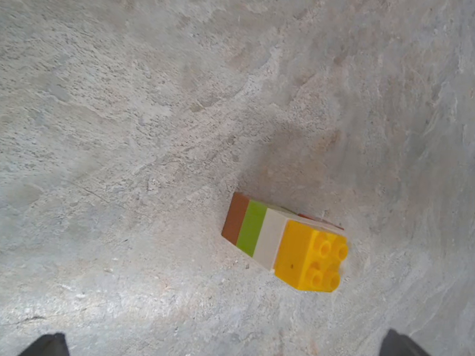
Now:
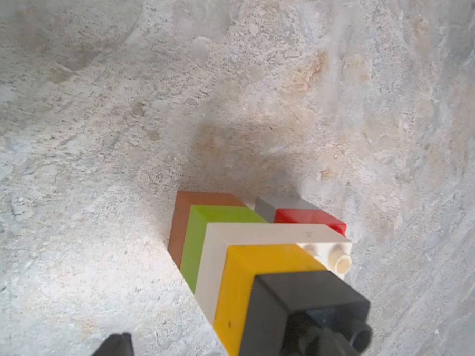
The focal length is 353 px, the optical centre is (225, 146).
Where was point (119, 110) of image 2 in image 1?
[221, 137]
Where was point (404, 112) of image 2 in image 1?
[379, 182]
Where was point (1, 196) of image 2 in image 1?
[144, 175]
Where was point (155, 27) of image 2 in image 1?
[251, 92]
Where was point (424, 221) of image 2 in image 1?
[383, 268]
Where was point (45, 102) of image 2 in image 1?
[184, 121]
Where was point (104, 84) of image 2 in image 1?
[217, 119]
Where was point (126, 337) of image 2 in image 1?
on the gripper
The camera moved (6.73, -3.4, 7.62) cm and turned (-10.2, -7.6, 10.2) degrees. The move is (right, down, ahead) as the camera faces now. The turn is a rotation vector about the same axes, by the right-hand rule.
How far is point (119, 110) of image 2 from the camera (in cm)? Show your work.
Same point in image 1: (221, 137)
Lens distortion: small
Corrected for the turn = (221, 137) rotated by (10.2, 7.6, -10.2) degrees = (261, 70)
Shift in x = 261 - 119 = 142 px
Pixels from centre = 261 - 225 = 36 px
Depth = (focal length * move right - pixels from centre * move ahead) / shift = (353 * 6.73 - 36 * 7.62) / 142 = (2375.69 - 274.32) / 142 = 2101.37 / 142 = 14.8 cm
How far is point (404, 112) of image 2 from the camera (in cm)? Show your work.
Same point in image 1: (379, 182)
Lens distortion: small
Corrected for the turn = (379, 182) rotated by (10.2, 7.6, -10.2) degrees = (438, 85)
Shift in x = 438 - 404 = 34 px
Pixels from centre = 438 - 225 = 213 px
Depth = (focal length * move right - pixels from centre * move ahead) / shift = (353 * 6.73 - 213 * 7.62) / 34 = (2375.69 - 1623.06) / 34 = 752.63 / 34 = 22.1 cm
